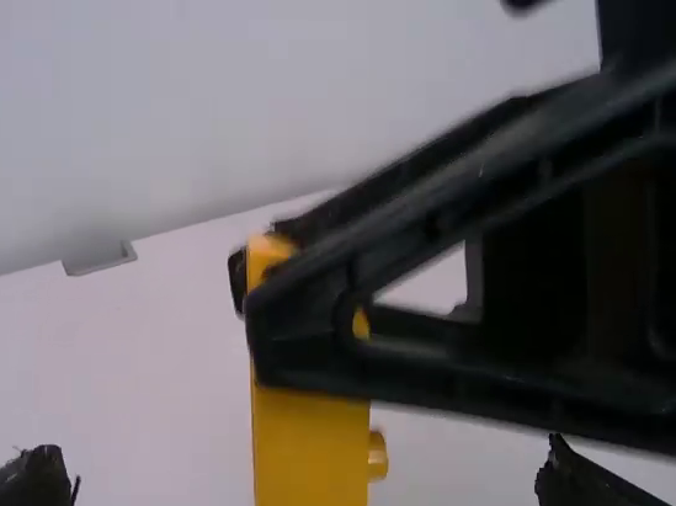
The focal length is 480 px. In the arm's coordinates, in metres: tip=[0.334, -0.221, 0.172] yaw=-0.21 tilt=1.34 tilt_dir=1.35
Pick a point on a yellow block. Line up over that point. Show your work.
Yellow block: at (312, 494)
Spot straight below the gripper: (301, 474)
Gap right in the picture ≈ 0.001 m
Gap up in the picture ≈ -0.006 m
Picture right, in the arm's axes = (cos(yaw), sin(yaw)) = (cos(-0.21), sin(-0.21)) = (0.978, -0.208)
Picture up, in the arm's axes = (-sin(yaw), cos(yaw)) = (0.208, 0.978)
Move = gap right * picture right + gap up * picture up = 0.001 * (0.978, -0.208) + (-0.006) * (0.208, 0.978) = (0.000, -0.006) m
Goal = tip + move = (0.334, -0.221) + (0.000, -0.006) = (0.334, -0.227) m
Distance to move = sqrt(0.000^2 + (-0.006)^2) = 0.006 m
Lined up before moving (within 0.02 m)? 0.006 < 0.02, so yes
